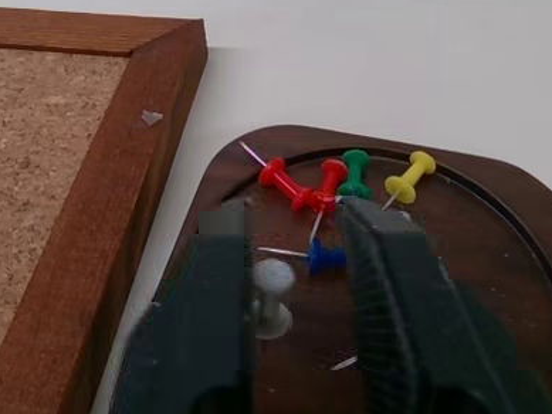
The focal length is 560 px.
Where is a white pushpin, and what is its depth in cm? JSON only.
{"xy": [274, 275], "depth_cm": 11.6}
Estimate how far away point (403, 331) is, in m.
0.064
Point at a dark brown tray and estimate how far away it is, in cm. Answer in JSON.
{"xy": [504, 236], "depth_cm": 13.3}
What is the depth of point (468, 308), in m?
0.067
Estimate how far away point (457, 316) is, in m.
0.065
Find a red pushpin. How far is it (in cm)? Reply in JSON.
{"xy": [274, 176], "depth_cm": 14.6}
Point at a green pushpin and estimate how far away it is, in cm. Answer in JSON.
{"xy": [355, 159], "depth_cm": 14.9}
